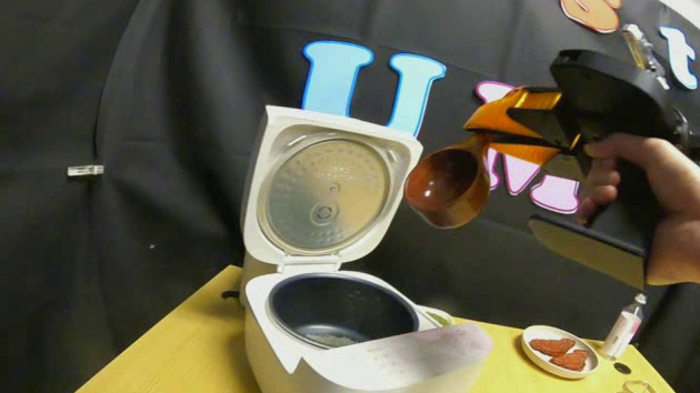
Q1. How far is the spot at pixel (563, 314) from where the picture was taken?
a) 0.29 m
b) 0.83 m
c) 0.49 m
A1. b

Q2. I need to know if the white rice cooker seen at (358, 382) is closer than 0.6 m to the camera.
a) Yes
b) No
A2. a

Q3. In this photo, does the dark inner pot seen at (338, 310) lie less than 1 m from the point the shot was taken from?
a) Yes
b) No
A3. a

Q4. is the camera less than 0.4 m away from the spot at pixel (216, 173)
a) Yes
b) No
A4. b

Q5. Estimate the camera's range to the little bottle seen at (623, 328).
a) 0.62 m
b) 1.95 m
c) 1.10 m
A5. a

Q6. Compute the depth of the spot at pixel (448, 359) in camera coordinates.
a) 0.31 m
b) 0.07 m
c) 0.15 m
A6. a

